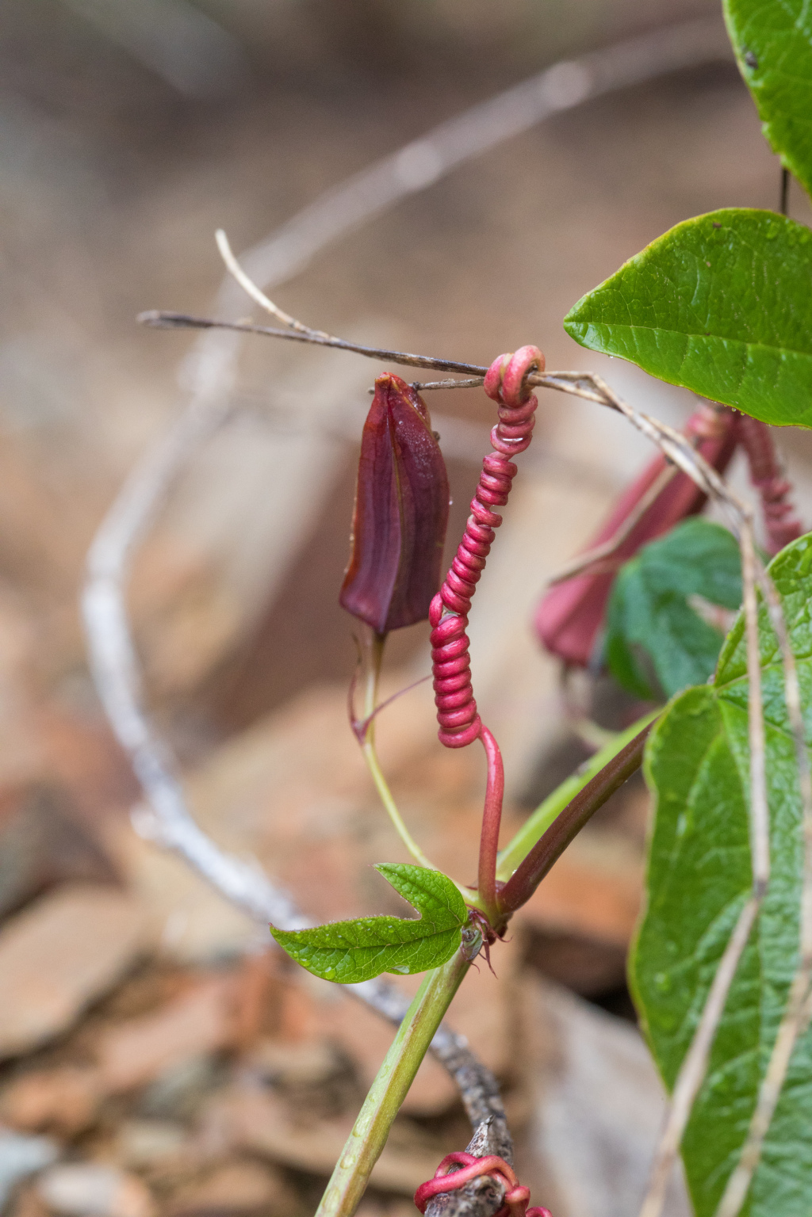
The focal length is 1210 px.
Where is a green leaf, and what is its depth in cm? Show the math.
Position in the image: (384, 931)
Endpoints: (300, 963), (463, 905)
Apparent size = √((463 - 300)² + (963 - 905)²) = 173 px
True size ≈ 1.0 cm
Distance from the camera = focal length × true size / apparent size = 1210 × 1.0 / 173 = 7.0 cm
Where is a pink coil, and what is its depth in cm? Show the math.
Position in the image: (480, 547)
Endpoints: (439, 738), (523, 347)
Apparent size = √((523 - 439)² + (738 - 347)²) = 400 px
True size ≈ 2.6 cm
Distance from the camera = focal length × true size / apparent size = 1210 × 2.6 / 400 = 7.9 cm
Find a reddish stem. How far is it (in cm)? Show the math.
Position in the image: (491, 823)
Endpoints: (484, 723), (488, 913)
Apparent size = √((488 - 484)² + (913 - 723)²) = 190 px
True size ≈ 1.2 cm
Distance from the camera = focal length × true size / apparent size = 1210 × 1.2 / 190 = 7.6 cm
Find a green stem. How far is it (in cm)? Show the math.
Position in the image: (372, 753)
Endpoints: (372, 631), (420, 864)
Apparent size = √((420 - 372)² + (864 - 631)²) = 238 px
True size ≈ 1.8 cm
Distance from the camera = focal length × true size / apparent size = 1210 × 1.8 / 238 = 9.2 cm
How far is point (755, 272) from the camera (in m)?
0.074
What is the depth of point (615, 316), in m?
0.072
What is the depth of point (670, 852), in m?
0.066
